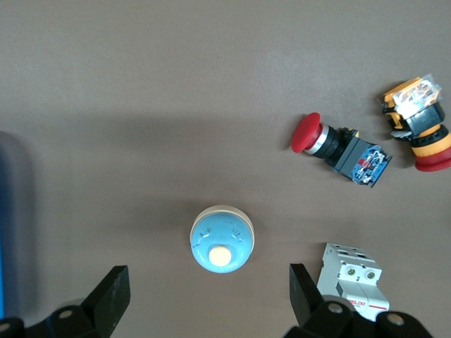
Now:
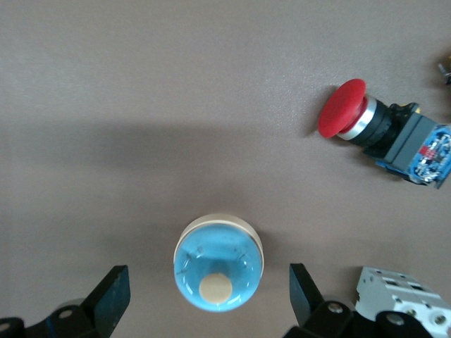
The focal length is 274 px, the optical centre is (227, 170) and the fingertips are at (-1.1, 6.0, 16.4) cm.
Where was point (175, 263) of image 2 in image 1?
[191, 238]
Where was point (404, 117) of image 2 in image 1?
[348, 139]
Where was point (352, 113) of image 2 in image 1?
[312, 136]
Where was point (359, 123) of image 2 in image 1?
[317, 143]
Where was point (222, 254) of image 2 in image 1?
[224, 233]
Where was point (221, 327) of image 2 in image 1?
[224, 286]
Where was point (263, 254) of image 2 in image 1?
[253, 233]
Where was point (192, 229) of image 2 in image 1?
[203, 216]
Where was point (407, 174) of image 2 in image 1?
[351, 178]
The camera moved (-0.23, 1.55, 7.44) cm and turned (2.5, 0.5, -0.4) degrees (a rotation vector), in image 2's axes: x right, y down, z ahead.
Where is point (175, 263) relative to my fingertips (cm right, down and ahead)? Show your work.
In image 1: (191, 238)
Lens distortion: small
Without the rotation = (191, 238) rotated by (-2.5, -0.5, 0.4) degrees = (188, 251)
Shift in x = 188 − 175 = 13 px
Pixels from centre = 188 − 227 = -39 px
Depth = (focal length × move right − pixels from centre × move ahead) ÷ shift = (274 × (-0.23) − (-39) × 7.44) ÷ 13 = (-63.02 − (-290.16)) ÷ 13 = 227.14 ÷ 13 = 17.5 cm
Right of the camera = (x − centre x) × depth ÷ focal length = (175 − 227) × 17.5 ÷ 274 = -3.3 cm
Down from the camera = (y − centre y) × depth ÷ focal length = (263 − 170) × 17.5 ÷ 274 = 5.9 cm
From the fingertips = (right, down, depth) − fingertips = (-3.3, 5.9, 17.5) − (-1.1, 6.0, 16.4) = (-2.2, -0.1, 1.1) cm
Would the fingertips close on that exact spot? maybe
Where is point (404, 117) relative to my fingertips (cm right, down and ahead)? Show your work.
In image 1: (348, 139)
Lens distortion: small
Without the rotation = (348, 139) rotated by (-2.5, -0.5, 0.4) degrees = (345, 152)
Shift in x = 345 − 404 = -59 px
Pixels from centre = 345 − 227 = 118 px
Depth = (focal length × move right − pixels from centre × move ahead) ÷ shift = (274 × (-0.23) − 118 × 7.44) ÷ (-59) = (-63.02 − 877.92) ÷ (-59) = -940.94 ÷ (-59) = 15.9 cm
Right of the camera = (x − centre x) × depth ÷ focal length = (404 − 227) × 15.9 ÷ 274 = 10.3 cm
Down from the camera = (y − centre y) × depth ÷ focal length = (117 − 170) × 15.9 ÷ 274 = -3.1 cm
From the fingertips = (right, down, depth) − fingertips = (10.3, -3.1, 15.9) − (-1.1, 6.0, 16.4) = (11.4, -9.1, -0.5) cm
Would the fingertips close on that exact spot? no
